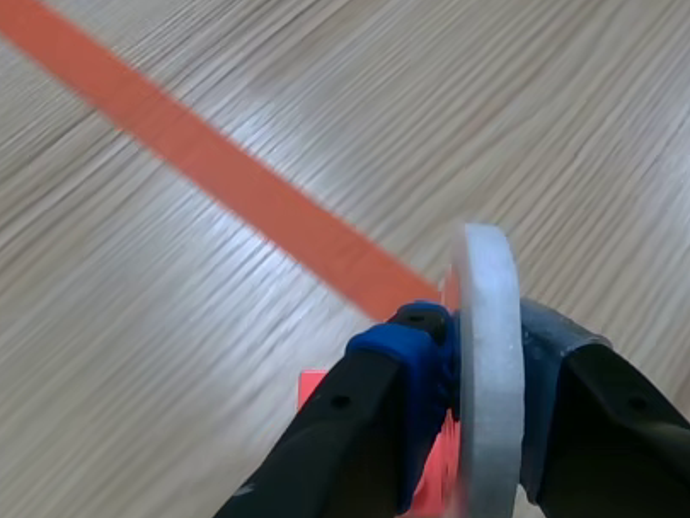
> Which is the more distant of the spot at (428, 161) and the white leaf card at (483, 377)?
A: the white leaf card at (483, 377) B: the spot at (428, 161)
B
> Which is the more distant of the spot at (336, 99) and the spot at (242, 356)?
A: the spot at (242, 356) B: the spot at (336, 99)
B
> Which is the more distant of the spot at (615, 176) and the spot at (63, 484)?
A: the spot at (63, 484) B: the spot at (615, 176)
B
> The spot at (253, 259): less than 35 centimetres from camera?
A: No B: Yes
B
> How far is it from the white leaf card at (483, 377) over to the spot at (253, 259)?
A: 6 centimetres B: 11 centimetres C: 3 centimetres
B
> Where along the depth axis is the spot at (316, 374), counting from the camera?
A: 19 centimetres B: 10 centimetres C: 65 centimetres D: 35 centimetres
A
